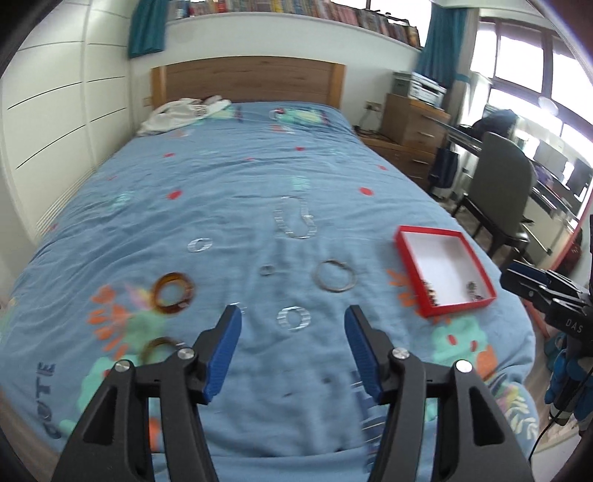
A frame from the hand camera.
Q1. Depth ordering question: the spot at pixel x=191, y=247 in front of the spot at pixel x=458, y=95 relative to the camera?
(a) No
(b) Yes
A1. b

Q2. I'd like to know the distance between the spot at pixel x=205, y=190 and the spot at pixel x=285, y=158.
(a) 346 mm
(b) 655 mm
(c) 1240 mm
A2. a

Q3. The spot at pixel x=285, y=158 or the spot at pixel x=205, y=190, farther from camera?
(a) the spot at pixel x=205, y=190
(b) the spot at pixel x=285, y=158
A3. b

Q4. The spot at pixel x=369, y=397 or the spot at pixel x=189, y=360: which one is nearer the camera?
(a) the spot at pixel x=189, y=360
(b) the spot at pixel x=369, y=397
A4. a

Q5. Under 570 mm from the camera, the spot at pixel x=140, y=129?
(a) Yes
(b) No
A5. b

